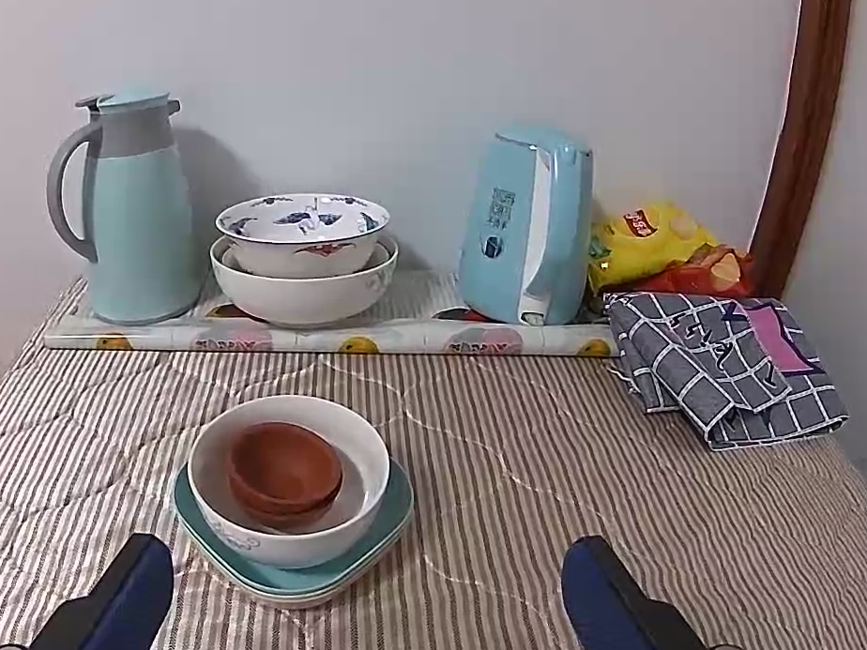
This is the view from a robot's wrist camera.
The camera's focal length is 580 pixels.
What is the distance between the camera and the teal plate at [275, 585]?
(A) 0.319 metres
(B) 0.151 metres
(A) 0.319 metres
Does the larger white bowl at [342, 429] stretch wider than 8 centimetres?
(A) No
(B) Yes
(B) Yes
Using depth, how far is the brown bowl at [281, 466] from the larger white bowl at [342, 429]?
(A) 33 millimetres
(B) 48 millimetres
(B) 48 millimetres
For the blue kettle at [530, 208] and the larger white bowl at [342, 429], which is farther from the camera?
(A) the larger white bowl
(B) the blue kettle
(B) the blue kettle
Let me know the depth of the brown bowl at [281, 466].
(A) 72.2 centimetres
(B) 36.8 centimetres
(B) 36.8 centimetres
